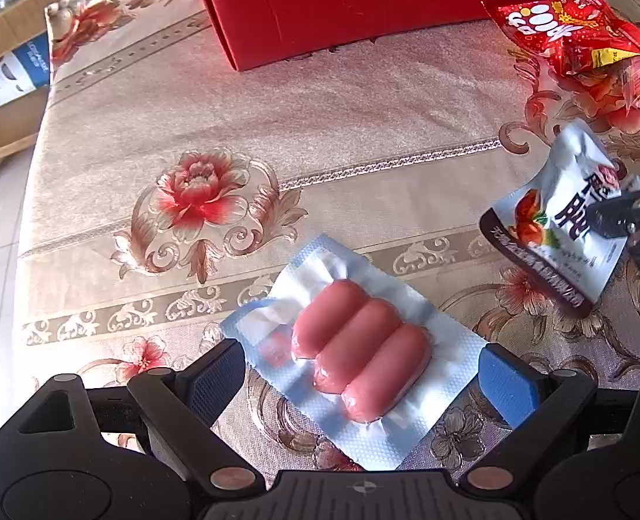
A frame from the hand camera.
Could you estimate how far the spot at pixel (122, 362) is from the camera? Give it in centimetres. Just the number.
19.3
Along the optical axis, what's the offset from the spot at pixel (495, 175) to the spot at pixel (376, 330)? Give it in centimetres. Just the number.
-3.5
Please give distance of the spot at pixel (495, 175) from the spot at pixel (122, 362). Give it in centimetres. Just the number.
20.6
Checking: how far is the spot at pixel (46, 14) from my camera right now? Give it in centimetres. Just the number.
35.8
